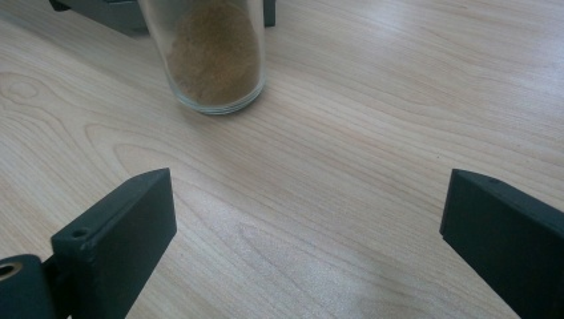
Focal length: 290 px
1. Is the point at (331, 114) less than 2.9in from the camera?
no
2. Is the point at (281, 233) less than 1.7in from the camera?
no
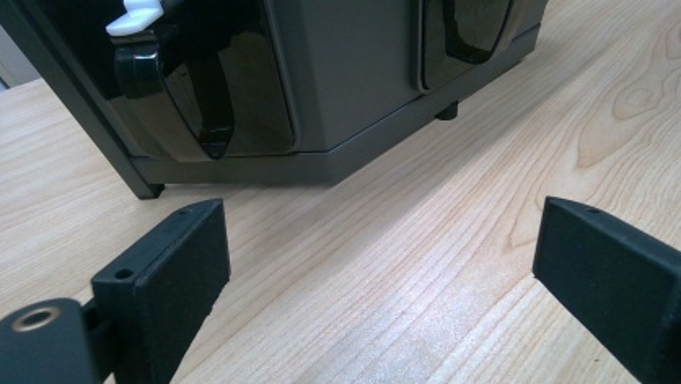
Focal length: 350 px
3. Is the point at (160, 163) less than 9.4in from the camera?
yes
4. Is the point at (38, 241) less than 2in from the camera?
no
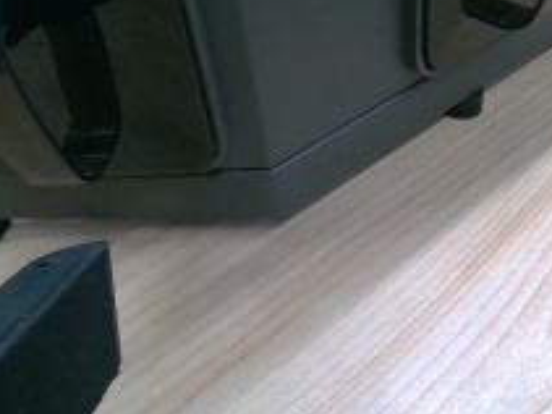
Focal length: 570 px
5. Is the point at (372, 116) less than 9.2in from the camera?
yes
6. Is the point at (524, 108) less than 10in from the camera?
yes
